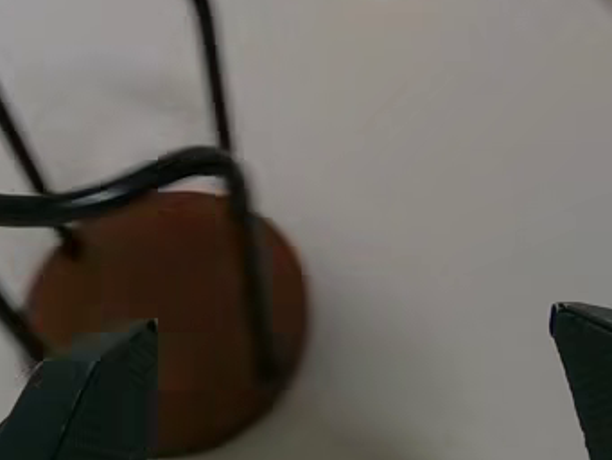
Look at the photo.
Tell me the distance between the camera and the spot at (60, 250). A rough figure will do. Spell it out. twenty-five centimetres
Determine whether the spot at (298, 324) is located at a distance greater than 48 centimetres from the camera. nope
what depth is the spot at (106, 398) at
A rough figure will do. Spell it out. eight centimetres
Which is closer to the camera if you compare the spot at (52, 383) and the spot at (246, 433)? the spot at (52, 383)
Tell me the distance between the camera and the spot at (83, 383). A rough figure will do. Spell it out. eight centimetres
